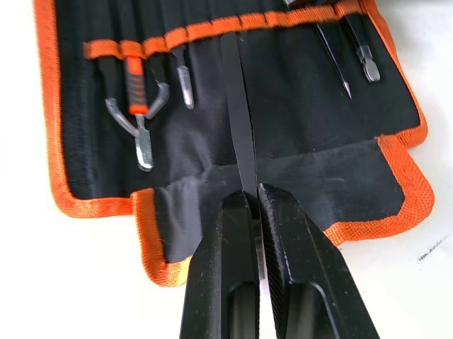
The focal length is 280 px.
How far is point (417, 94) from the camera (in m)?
0.169
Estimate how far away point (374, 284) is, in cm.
13.6
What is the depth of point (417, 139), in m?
0.146
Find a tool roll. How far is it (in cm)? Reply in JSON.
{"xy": [140, 147], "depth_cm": 15.2}
